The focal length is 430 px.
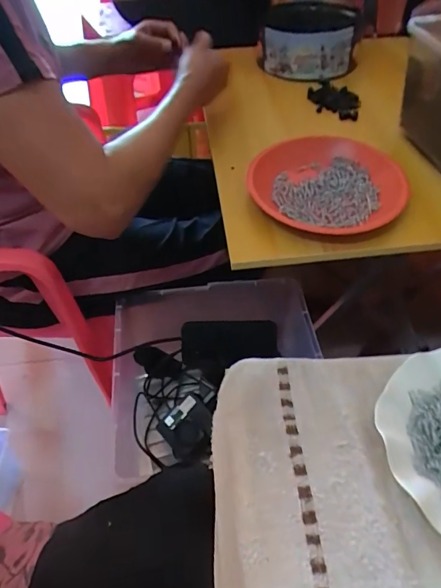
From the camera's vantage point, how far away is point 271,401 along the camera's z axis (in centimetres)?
40.3

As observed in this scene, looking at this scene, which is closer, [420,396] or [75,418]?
[420,396]

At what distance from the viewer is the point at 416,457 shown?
0.356 metres

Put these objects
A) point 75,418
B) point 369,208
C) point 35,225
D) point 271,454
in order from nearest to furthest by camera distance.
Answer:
point 271,454 → point 369,208 → point 35,225 → point 75,418

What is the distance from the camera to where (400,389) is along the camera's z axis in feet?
1.288

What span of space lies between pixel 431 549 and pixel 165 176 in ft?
2.484

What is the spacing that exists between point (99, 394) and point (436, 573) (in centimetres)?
83.9

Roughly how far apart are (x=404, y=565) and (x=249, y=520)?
117mm

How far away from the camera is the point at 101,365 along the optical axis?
737 mm

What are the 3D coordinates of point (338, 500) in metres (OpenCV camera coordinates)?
(0.096, 0.169, 0.348)

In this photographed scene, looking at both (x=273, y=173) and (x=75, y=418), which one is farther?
(x=75, y=418)

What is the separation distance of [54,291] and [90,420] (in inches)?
20.80

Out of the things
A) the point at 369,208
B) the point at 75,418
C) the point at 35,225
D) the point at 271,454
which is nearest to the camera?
the point at 271,454

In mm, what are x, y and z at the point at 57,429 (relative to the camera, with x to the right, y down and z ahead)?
(-382, 318, 1003)

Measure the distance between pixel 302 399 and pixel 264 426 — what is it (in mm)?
48

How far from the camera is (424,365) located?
0.408 meters

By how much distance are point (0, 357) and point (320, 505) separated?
858 mm

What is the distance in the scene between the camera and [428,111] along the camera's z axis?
563 millimetres

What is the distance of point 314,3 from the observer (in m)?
0.858

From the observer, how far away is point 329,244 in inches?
19.60

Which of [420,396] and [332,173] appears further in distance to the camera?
[332,173]

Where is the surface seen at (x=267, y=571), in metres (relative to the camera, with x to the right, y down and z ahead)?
(0.035, 0.206, 0.318)

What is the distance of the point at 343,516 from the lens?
34.0 centimetres
